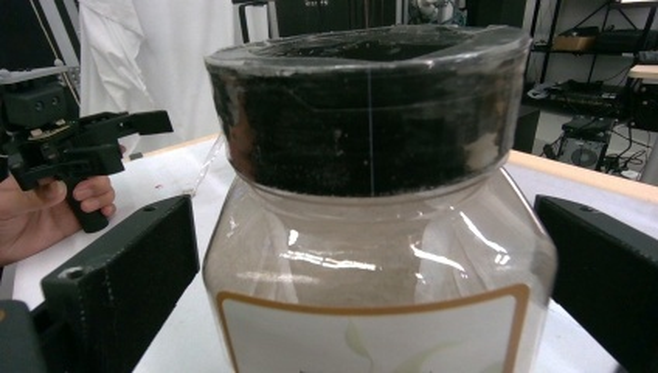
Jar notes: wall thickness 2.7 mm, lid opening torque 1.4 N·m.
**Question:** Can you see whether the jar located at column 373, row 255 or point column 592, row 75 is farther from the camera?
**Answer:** Point column 592, row 75

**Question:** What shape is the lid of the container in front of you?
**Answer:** The lid is round, like a short, wide cylinder.

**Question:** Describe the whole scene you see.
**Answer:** A clear jar with a black lid and a brown-bordered label fills the middle of the view, with a black gripper jaw on each side of it. To the left, a person's hand holds a black handheld device over the white tabletop. Behind the table are white fabric, dark shelving and assorted equipment with cables.

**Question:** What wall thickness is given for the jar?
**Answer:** 2.7 mm

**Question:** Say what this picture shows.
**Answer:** A clear container with a black lid stands between two black gripper jaws on a white surface, with a hand holding a black device off to the left.

